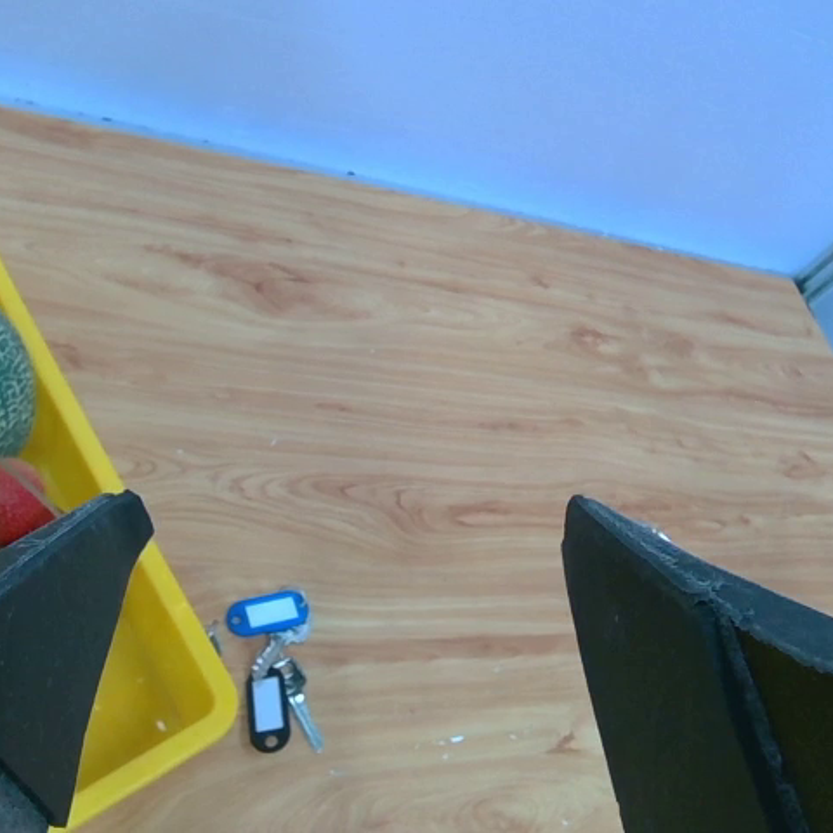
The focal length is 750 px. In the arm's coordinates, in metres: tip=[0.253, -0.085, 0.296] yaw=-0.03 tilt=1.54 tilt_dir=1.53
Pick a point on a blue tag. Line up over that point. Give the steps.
Blue tag: at (269, 613)
Spot straight below the gripper: (170, 763)
Offset right in the picture ≈ 0.052 m
Offset up in the picture ≈ 0.098 m
Picture right, in the arm's axes = (cos(yaw), sin(yaw)) = (cos(-0.03), sin(-0.03)) = (1.000, -0.030)
Picture up, in the arm's axes = (-sin(yaw), cos(yaw)) = (0.030, 1.000)
Move = offset right × picture right + offset up × picture up = 0.052 × (1.000, -0.030) + 0.098 × (0.030, 1.000) = (0.055, 0.096) m
Goal = tip + move = (0.253, -0.085) + (0.055, 0.096) = (0.308, 0.011) m
Distance to move = √(0.055² + 0.096²) = 0.111 m
Lined up to begin with (within 0.02 m)? 0.111 ≥ 0.02, so no
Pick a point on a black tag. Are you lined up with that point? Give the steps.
Black tag: at (268, 707)
Spot straight below the gripper: (170, 763)
Offset right in the picture ≈ 0.054 m
Offset up in the picture ≈ 0.044 m
Picture right, in the arm's axes = (cos(yaw), sin(yaw)) = (cos(-0.03), sin(-0.03)) = (1.000, -0.030)
Picture up, in the arm's axes = (-sin(yaw), cos(yaw)) = (0.030, 1.000)
Move = offset right × picture right + offset up × picture up = 0.054 × (1.000, -0.030) + 0.044 × (0.030, 1.000) = (0.055, 0.042) m
Goal = tip + move = (0.253, -0.085) + (0.055, 0.042) = (0.308, -0.043) m
Distance to move = √(0.055² + 0.042²) = 0.069 m
Lined up (within 0.02 m)? 0.069 ≥ 0.02, so no
